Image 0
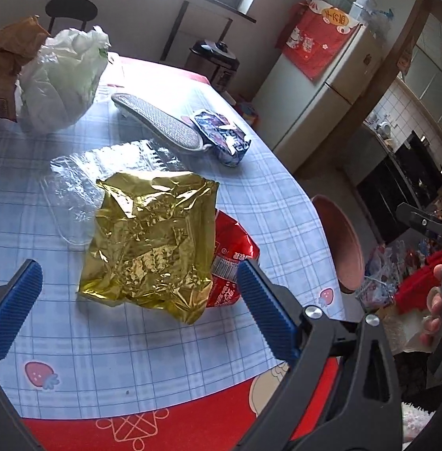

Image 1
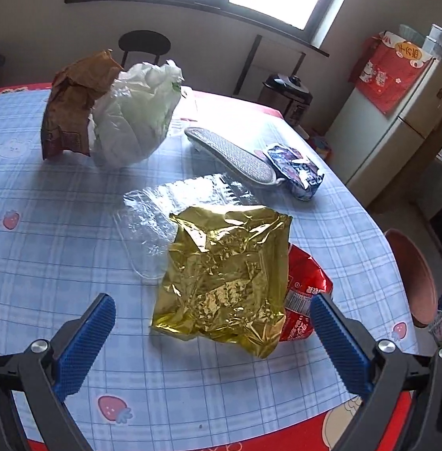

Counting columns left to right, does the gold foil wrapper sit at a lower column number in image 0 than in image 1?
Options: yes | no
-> yes
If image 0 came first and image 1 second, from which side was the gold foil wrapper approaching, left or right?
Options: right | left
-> left
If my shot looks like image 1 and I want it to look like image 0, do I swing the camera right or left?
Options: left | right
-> right
